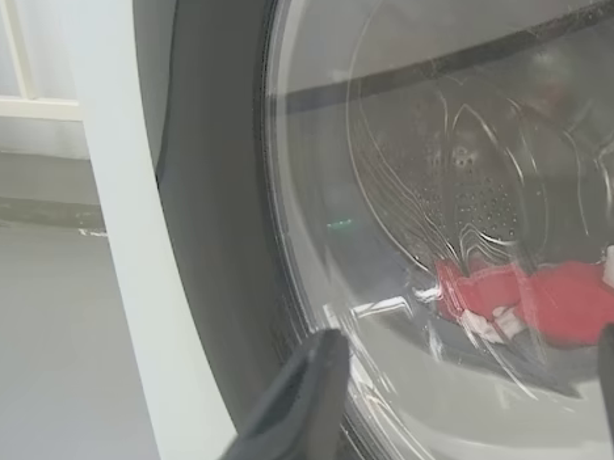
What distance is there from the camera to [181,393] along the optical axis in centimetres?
52.5

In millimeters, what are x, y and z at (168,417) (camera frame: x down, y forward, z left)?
(149, 543, 106)

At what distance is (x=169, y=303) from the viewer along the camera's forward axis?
0.49 metres

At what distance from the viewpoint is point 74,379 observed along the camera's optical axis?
954 mm

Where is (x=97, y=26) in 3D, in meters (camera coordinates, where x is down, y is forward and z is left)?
(-0.118, 0.411, 0.118)

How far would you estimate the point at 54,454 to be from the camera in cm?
84.3

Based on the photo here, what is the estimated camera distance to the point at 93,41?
417 mm

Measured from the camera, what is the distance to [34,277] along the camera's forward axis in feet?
3.96

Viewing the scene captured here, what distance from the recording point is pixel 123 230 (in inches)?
18.53

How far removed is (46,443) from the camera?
0.86m

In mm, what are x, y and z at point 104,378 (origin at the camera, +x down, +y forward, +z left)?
(202, 952, 266)

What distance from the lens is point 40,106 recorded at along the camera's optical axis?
1212mm
